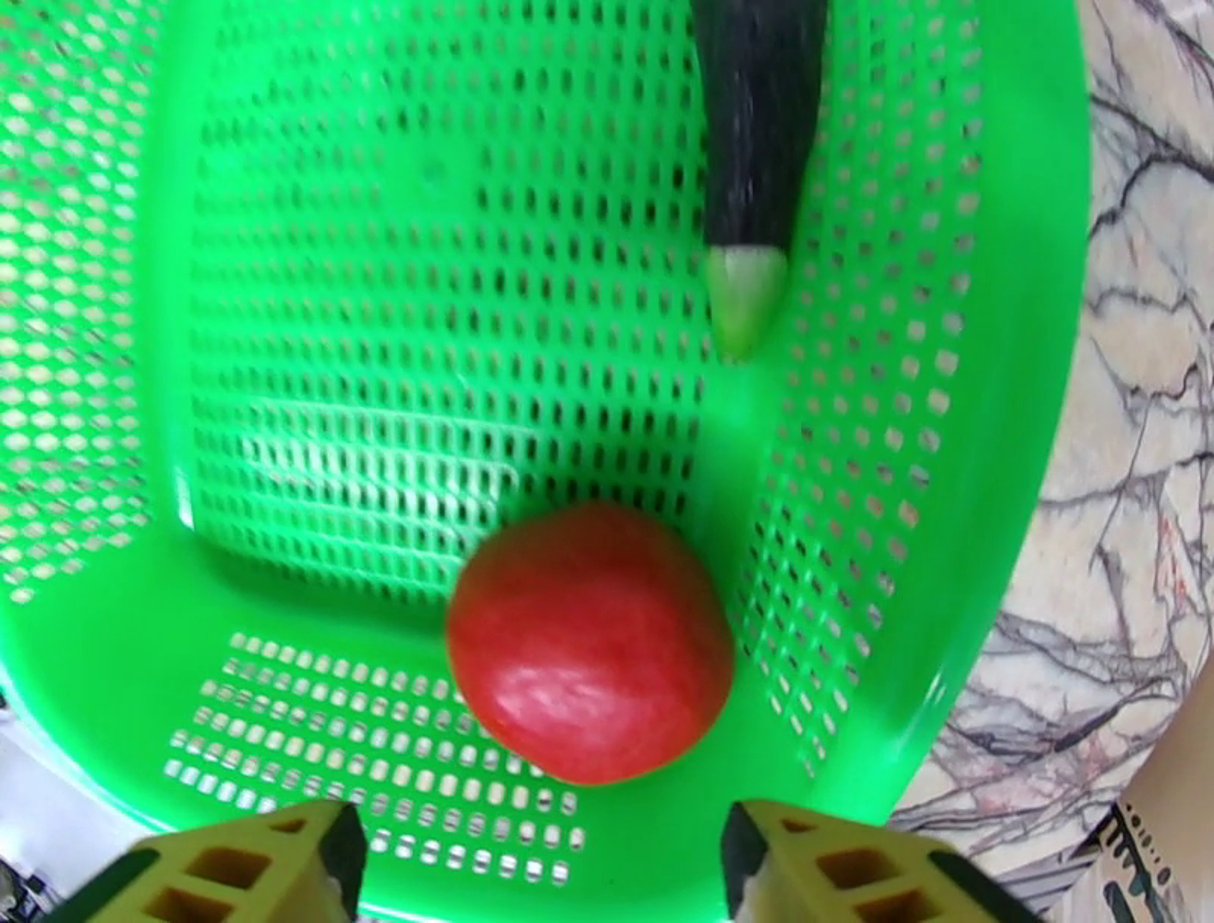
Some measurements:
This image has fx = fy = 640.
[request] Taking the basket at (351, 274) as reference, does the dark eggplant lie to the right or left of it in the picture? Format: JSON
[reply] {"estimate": "right"}
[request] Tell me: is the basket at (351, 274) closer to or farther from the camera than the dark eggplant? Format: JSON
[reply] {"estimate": "farther"}
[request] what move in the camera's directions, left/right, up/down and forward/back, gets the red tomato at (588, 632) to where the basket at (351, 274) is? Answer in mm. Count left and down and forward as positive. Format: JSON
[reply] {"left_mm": 72, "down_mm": -101, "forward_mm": 24}
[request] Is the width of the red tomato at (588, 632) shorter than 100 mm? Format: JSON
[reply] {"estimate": true}
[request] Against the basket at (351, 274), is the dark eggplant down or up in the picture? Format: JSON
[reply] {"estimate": "up"}
